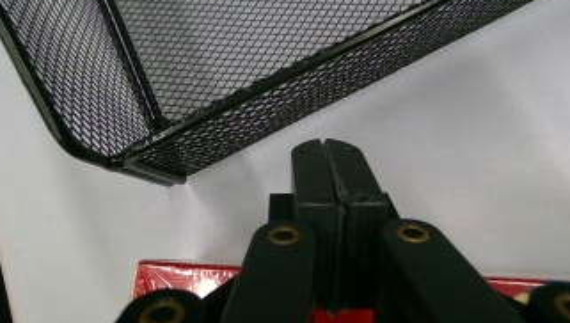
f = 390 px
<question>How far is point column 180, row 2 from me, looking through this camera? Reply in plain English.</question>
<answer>I'd estimate 18.7 cm.</answer>
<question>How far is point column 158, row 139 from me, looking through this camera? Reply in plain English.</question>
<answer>I'd estimate 10.6 cm.</answer>
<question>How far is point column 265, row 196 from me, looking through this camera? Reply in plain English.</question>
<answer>I'd estimate 16.2 cm.</answer>
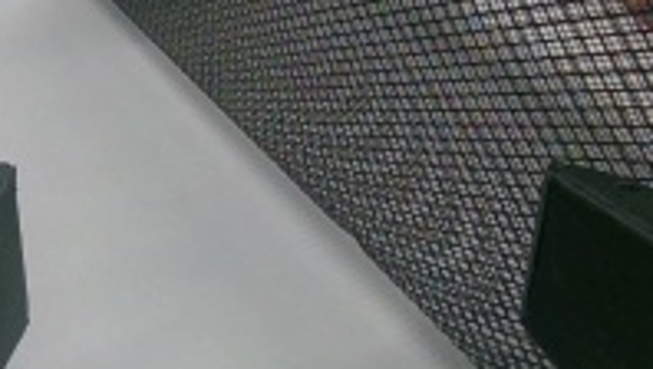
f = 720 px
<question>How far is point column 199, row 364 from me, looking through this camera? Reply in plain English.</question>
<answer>I'd estimate 18.9 cm.</answer>
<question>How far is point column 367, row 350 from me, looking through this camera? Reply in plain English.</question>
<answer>I'd estimate 20.7 cm.</answer>
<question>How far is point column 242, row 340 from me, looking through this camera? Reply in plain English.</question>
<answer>I'd estimate 19.9 cm.</answer>
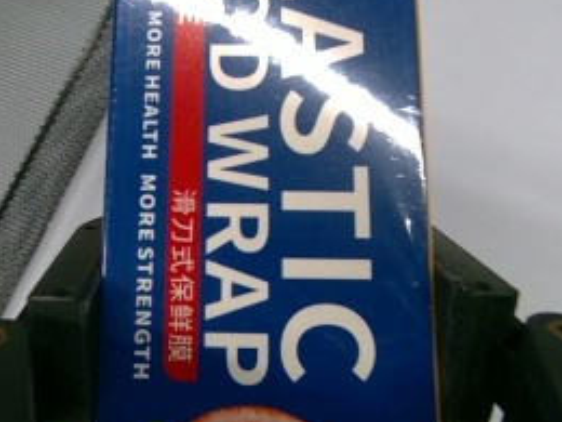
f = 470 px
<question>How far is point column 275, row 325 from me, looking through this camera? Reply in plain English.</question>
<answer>I'd estimate 7.4 cm.</answer>
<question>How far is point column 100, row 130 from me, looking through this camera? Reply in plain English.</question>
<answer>I'd estimate 26.7 cm.</answer>
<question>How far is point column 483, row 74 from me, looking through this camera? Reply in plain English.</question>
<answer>I'd estimate 28.0 cm.</answer>
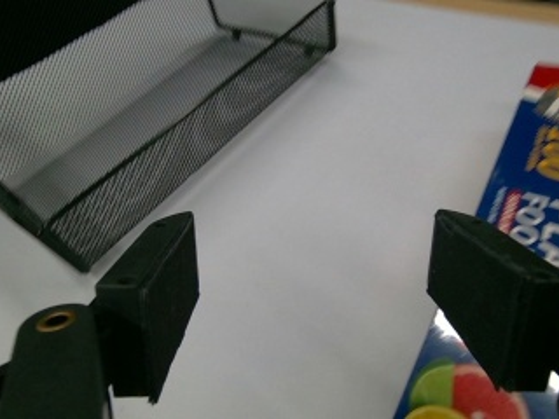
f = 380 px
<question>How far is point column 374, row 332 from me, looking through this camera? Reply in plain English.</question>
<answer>I'd estimate 20.7 cm.</answer>
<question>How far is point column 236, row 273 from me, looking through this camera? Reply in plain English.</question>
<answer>I'd estimate 24.7 cm.</answer>
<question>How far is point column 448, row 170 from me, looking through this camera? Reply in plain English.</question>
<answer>I'd estimate 26.5 cm.</answer>
